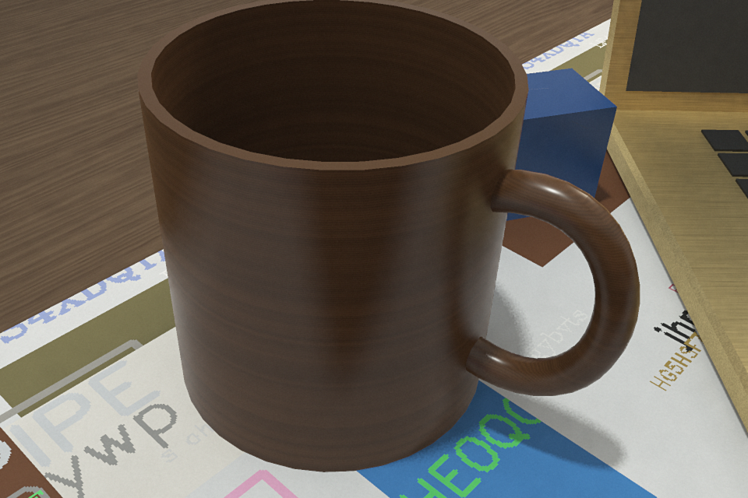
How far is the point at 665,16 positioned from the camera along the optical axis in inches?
13.19

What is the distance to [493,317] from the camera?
10.31 inches

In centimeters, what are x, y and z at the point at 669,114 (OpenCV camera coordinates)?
(12.9, -5.9, 35.1)

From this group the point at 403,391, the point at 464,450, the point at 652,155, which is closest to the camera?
the point at 403,391

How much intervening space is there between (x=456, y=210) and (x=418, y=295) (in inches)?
0.87

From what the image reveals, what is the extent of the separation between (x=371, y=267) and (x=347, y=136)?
0.291ft

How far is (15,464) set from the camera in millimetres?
210

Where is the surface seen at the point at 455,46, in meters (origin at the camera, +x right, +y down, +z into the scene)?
(0.022, -0.055, 0.217)

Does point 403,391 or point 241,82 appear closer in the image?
point 403,391

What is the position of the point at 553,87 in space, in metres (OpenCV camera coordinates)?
(0.067, -0.060, 0.298)

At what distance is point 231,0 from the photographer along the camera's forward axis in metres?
2.486

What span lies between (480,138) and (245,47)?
0.087 metres

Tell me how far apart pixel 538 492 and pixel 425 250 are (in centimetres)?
7.9

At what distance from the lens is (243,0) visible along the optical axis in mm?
2490

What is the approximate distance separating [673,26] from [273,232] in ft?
0.796

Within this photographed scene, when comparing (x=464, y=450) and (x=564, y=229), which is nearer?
(x=564, y=229)

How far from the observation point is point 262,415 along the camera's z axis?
20.3 centimetres

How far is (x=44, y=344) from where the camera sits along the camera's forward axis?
0.245m

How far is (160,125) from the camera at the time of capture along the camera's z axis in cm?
16.8

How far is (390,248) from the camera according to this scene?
0.169 meters

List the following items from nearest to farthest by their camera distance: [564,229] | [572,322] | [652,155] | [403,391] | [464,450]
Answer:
[564,229] < [403,391] < [464,450] < [572,322] < [652,155]

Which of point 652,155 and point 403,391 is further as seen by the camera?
point 652,155

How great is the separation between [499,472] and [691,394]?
0.068 metres
